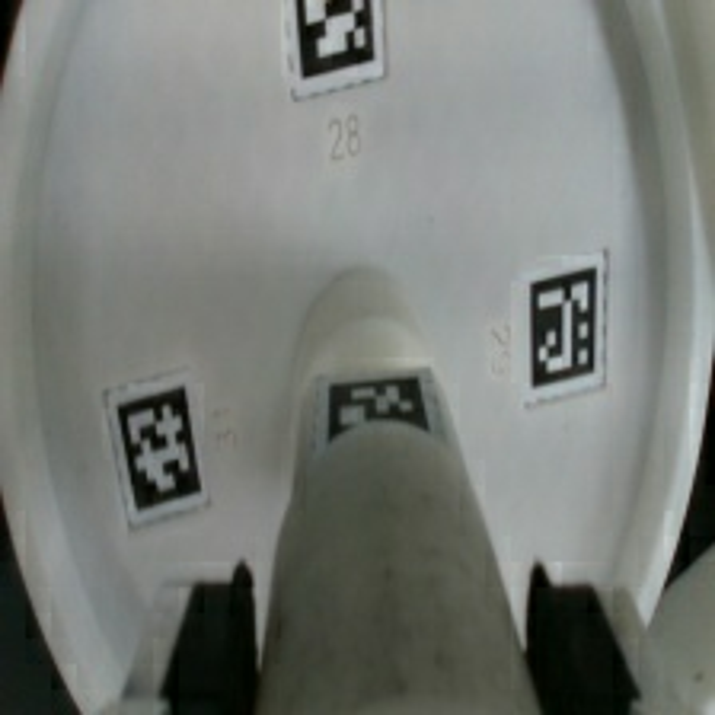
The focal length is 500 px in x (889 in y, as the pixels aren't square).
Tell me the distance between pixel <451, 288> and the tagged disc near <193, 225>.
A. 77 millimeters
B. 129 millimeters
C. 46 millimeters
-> A. 77 millimeters
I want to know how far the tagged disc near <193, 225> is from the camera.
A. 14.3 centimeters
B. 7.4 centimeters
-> A. 14.3 centimeters
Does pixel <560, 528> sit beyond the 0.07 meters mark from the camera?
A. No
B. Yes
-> B. Yes
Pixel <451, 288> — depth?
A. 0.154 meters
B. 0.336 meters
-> A. 0.154 meters
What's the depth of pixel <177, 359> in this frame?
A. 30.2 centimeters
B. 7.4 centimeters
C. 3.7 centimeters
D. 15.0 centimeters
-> D. 15.0 centimeters
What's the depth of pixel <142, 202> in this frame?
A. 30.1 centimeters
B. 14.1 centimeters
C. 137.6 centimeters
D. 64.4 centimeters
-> B. 14.1 centimeters
